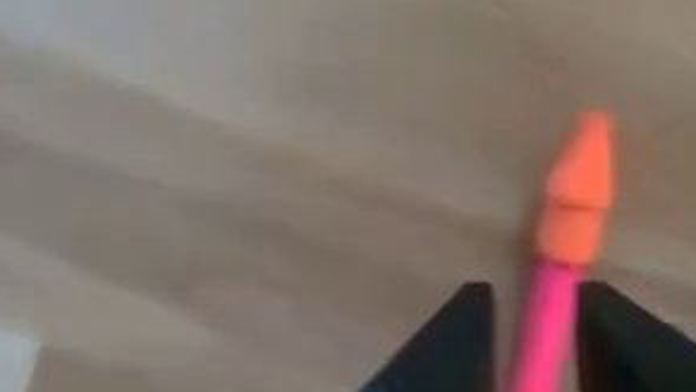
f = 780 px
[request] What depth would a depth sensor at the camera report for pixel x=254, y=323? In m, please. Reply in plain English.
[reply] Pixel x=254, y=323 sits about 0.150 metres away.
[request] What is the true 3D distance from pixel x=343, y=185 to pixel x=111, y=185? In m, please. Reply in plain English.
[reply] That's roughly 0.043 metres.
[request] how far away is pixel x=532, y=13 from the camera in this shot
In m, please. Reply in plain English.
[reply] The depth is 0.130 metres.
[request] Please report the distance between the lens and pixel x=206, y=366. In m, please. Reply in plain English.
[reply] About 0.154 metres from the camera.
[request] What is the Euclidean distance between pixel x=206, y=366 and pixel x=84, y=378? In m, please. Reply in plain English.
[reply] approx 0.024 metres
